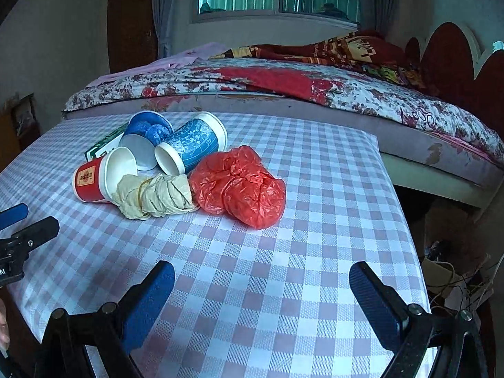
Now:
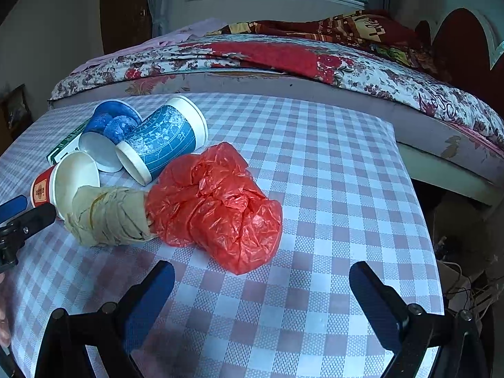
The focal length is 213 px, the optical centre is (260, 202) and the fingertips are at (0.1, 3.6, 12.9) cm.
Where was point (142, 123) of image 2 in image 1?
[177, 131]
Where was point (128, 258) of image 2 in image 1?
[168, 227]
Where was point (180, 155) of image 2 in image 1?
[208, 155]
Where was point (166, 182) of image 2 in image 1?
[202, 169]
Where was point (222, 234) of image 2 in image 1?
[247, 196]
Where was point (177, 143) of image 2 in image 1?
[205, 146]
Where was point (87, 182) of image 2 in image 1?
[130, 172]
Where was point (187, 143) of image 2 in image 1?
[213, 147]
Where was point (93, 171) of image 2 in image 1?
[133, 166]
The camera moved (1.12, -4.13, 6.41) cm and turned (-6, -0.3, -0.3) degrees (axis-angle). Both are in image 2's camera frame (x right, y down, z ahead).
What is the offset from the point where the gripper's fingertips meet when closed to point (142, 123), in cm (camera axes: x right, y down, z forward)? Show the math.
Same point in image 1: (177, 131)
Lens distortion: too large to triangulate
Depth by eye ≈ 17.4 cm
Right of the camera ≈ -11.6 cm
Down from the camera ≈ -7.7 cm
From the fingertips = (right, down, depth) − fingertips = (-11.6, -7.7, 17.4) − (0.1, 3.6, 12.9) = (-11.7, -11.3, 4.5) cm
If I closed now, would that point be between the fingertips? no
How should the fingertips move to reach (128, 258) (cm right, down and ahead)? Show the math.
Same point in image 1: (168, 227)
Lens distortion: too large to triangulate
Depth by eye ≈ 14.1 cm
Right of the camera ≈ -10.5 cm
Down from the camera ≈ 4.5 cm
From the fingertips = (right, down, depth) − fingertips = (-10.5, 4.5, 14.1) − (0.1, 3.6, 12.9) = (-10.6, 0.9, 1.2) cm
If I closed now, would that point be between the fingertips? no
